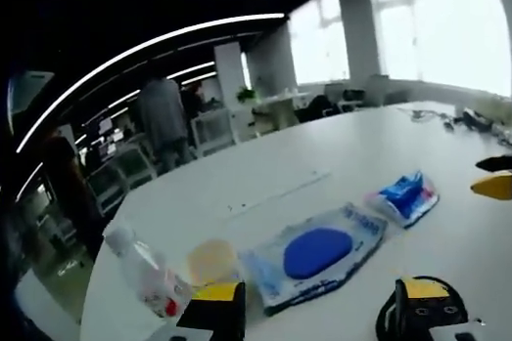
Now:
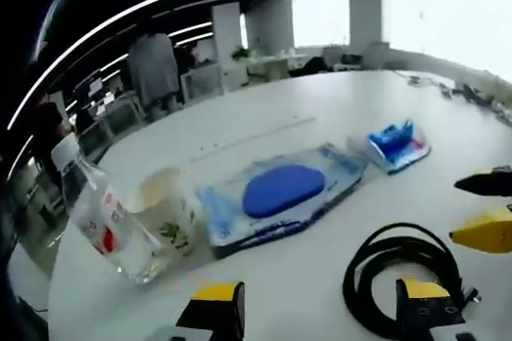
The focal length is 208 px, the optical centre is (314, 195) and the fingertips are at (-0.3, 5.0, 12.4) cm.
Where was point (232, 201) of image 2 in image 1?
[274, 265]
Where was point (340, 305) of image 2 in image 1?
out of view
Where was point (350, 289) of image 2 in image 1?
[382, 331]
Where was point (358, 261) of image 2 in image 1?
[388, 306]
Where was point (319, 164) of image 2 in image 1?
[344, 226]
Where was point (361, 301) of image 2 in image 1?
[391, 338]
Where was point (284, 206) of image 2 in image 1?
[321, 268]
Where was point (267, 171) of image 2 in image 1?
[301, 235]
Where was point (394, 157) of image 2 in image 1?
[407, 212]
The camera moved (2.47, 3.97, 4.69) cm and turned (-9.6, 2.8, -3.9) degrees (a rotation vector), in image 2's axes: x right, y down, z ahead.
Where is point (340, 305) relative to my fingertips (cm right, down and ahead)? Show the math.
Match in image 1: out of view, so can't triangulate
Depth by eye: about 15.6 cm
Right of the camera: about 2.1 cm
Down from the camera: about 9.2 cm
Offset = (right, down, depth) - fingertips = (2.1, 9.2, 15.6) - (-0.3, 5.0, 12.4) = (2.4, 4.2, 3.2) cm
Between the fingers? no
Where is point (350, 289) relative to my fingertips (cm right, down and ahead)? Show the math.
Match in image 1: (382, 331)
Lens distortion: too large to triangulate
Depth by eye: about 16.0 cm
Right of the camera: about 3.0 cm
Down from the camera: about 8.0 cm
Offset = (right, down, depth) - fingertips = (3.0, 8.0, 16.0) - (-0.3, 5.0, 12.4) = (3.3, 3.0, 3.6) cm
Between the fingers? no
